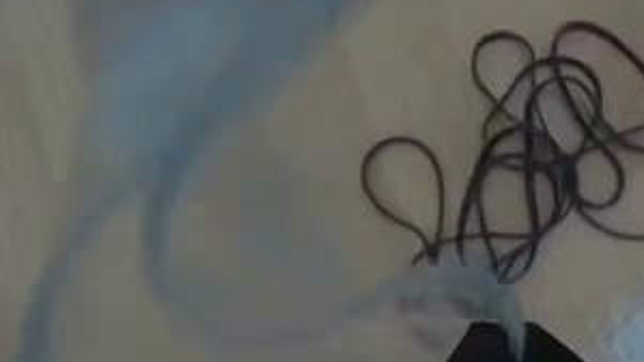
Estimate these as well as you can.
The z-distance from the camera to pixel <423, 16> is 28.6 cm.
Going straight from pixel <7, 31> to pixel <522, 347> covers 29.0 cm.
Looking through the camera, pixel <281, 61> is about 29.5 cm away.
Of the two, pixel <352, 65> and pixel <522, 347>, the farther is pixel <352, 65>.
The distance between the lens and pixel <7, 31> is 32.1 cm.
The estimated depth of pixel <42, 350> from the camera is 29.4 cm.
